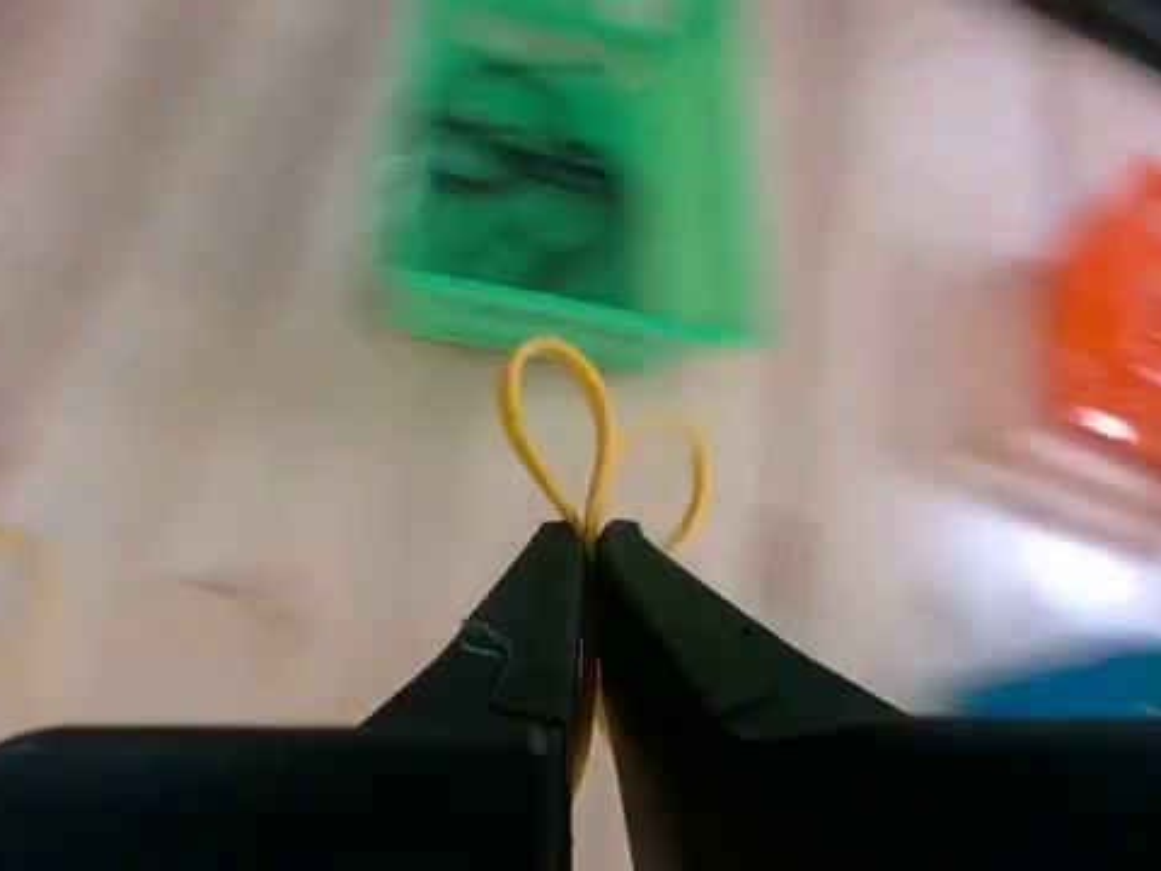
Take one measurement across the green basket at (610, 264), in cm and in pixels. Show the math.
Real size ~ 12.4 cm
Opposite edges: (380, 183), (753, 183)
Apparent size = 753 - 380 = 373 px
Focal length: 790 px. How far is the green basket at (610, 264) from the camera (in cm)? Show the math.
Distance = focal length * real size / apparent size = 790 * 12.4 / 373 = 26.3 cm
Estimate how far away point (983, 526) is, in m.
0.303
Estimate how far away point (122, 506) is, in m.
0.213
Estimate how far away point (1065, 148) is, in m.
0.405
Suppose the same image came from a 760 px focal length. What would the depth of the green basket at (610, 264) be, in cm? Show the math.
Distance = focal length * real size / apparent size = 760 * 12.4 / 373 = 25.3 cm
